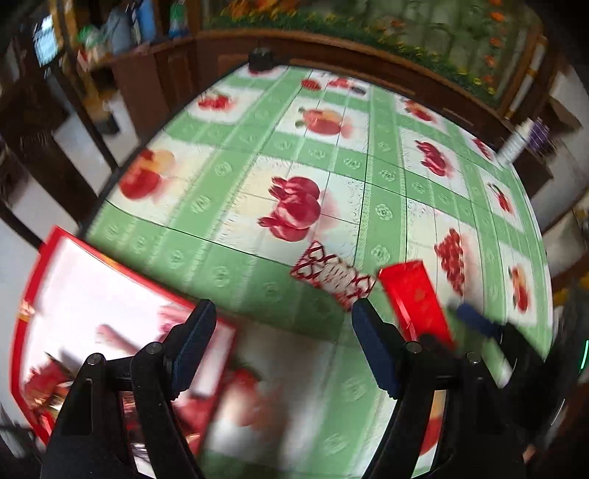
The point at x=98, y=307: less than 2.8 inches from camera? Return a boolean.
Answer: false
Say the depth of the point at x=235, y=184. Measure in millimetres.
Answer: 256 millimetres
